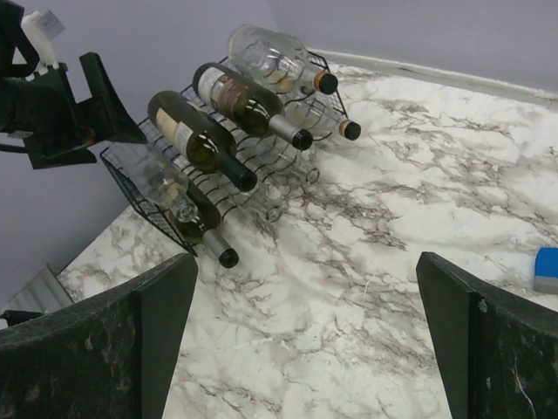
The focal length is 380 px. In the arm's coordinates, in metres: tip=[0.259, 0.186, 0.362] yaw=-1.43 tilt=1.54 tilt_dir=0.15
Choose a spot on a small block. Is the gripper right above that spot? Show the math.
Small block: at (554, 269)
Spot straight below the gripper: (411, 418)
Offset right in the picture ≈ 0.188 m
Offset up in the picture ≈ 0.137 m
Picture right, in the arm's axes = (cos(yaw), sin(yaw)) = (cos(-1.43), sin(-1.43)) = (0.140, -0.990)
Picture up, in the arm's axes = (-sin(yaw), cos(yaw)) = (0.990, 0.140)
Move = offset right × picture right + offset up × picture up = 0.188 × (0.140, -0.990) + 0.137 × (0.990, 0.140) = (0.162, -0.167) m
New position = tip + move = (0.259, 0.186) + (0.162, -0.167) = (0.421, 0.019) m
Distance to move = √(0.162² + (-0.167)²) = 0.233 m
Lined up (within 0.02 m)? 0.233 ≥ 0.02, so no
